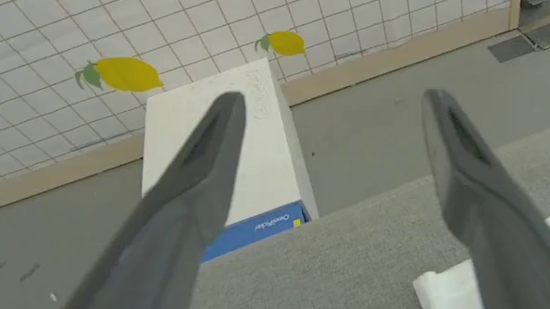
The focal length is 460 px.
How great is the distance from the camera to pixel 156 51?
72.8 centimetres

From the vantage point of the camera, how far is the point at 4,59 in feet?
2.284

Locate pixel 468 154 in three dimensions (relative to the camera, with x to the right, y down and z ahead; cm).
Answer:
(3.9, 0.0, 9.0)

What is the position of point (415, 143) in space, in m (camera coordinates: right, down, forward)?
(0.240, -0.018, 0.769)

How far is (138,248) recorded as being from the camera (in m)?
0.078

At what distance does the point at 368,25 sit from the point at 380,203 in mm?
499

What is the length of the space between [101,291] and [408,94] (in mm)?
814

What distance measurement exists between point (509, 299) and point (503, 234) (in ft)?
0.035

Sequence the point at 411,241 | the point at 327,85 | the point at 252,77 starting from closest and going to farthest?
the point at 411,241 → the point at 252,77 → the point at 327,85

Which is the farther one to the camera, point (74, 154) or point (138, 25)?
point (74, 154)

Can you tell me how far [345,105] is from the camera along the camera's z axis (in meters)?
0.861

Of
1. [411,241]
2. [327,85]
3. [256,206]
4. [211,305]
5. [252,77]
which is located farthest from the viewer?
[327,85]

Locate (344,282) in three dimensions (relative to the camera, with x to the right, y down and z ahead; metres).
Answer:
(0.044, 0.079, 0.296)

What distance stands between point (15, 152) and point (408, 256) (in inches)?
30.98

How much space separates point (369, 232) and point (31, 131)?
70.9cm

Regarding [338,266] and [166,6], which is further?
[166,6]

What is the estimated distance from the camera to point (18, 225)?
3.093 feet

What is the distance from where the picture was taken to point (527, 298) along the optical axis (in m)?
0.066

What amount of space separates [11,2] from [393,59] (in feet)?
2.046

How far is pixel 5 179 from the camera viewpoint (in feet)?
2.985

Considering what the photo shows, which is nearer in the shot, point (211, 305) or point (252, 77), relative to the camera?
point (211, 305)

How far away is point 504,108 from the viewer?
74.9cm

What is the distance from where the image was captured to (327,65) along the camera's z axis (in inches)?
32.09
